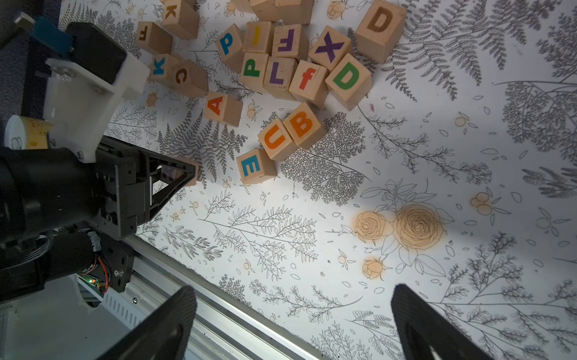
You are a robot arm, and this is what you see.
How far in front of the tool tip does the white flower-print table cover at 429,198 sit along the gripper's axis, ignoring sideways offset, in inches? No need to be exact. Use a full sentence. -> Counting only the direction the gripper points, the white flower-print table cover at 429,198 is ahead of the jaw tips by 4 inches.
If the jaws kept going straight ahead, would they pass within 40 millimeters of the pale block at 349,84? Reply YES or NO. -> NO
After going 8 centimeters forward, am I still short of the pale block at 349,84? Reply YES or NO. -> YES
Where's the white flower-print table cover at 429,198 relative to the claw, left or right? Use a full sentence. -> From the hand's current position, the white flower-print table cover at 429,198 is to the right.
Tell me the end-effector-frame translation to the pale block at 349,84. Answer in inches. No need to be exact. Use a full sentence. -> Using the gripper's own axes, the move from the fingertips to the pale block at 349,84 is 2 inches right, 3 inches up and 5 inches forward.
